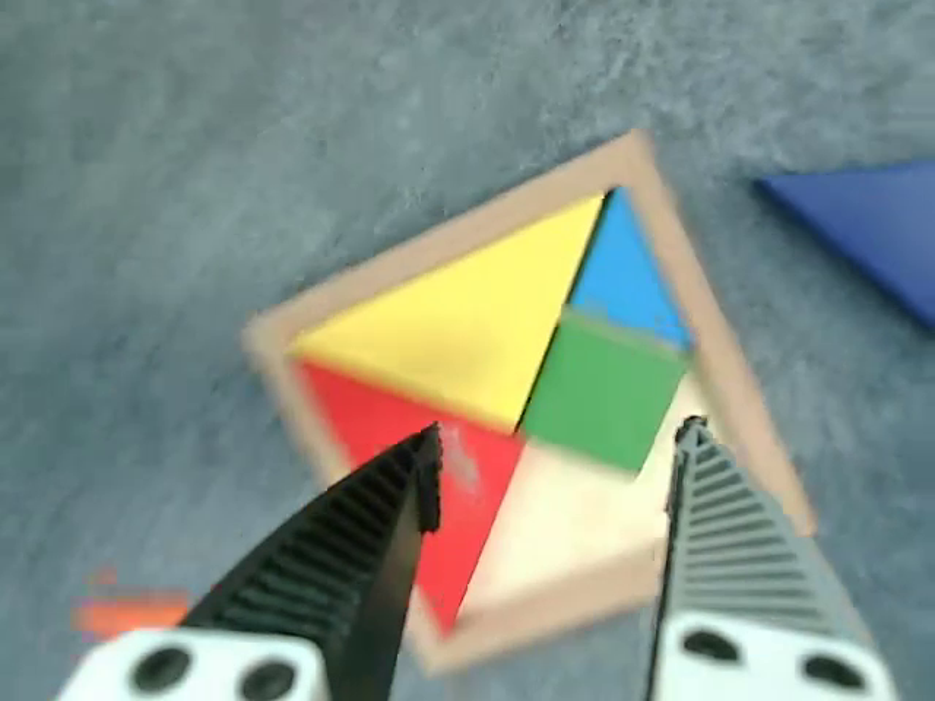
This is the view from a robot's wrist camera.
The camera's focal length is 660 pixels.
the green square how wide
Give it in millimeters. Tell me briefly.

Just about 35 mm.

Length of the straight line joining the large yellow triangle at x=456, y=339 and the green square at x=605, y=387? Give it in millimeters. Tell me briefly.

The distance is about 42 mm.

